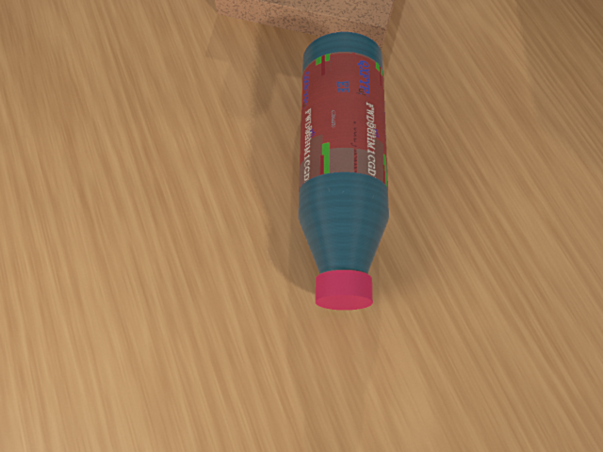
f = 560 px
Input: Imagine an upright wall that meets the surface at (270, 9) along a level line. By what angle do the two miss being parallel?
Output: approx. 0 degrees
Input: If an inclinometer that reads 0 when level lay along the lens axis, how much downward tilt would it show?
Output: approx. 67 degrees
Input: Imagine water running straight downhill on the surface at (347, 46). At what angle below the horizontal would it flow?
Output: approx. 2 degrees
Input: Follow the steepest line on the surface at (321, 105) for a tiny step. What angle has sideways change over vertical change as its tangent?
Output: approx. 58 degrees
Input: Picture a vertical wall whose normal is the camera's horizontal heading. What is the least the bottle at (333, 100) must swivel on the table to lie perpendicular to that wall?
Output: approx. 2 degrees
